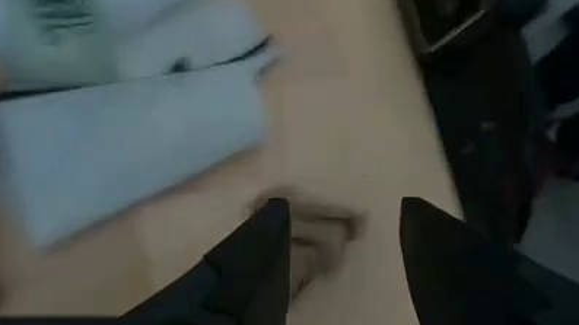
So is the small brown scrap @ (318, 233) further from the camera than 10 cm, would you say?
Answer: yep
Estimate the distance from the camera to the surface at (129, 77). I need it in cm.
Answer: 15.8 cm
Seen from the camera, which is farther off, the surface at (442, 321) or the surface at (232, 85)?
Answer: the surface at (232, 85)
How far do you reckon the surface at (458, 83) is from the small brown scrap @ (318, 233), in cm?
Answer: 8.9 cm
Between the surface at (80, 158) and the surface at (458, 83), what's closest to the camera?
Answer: the surface at (80, 158)
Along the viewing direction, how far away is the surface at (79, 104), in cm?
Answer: 15.0 cm
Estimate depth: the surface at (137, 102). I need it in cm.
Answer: 15.6 cm
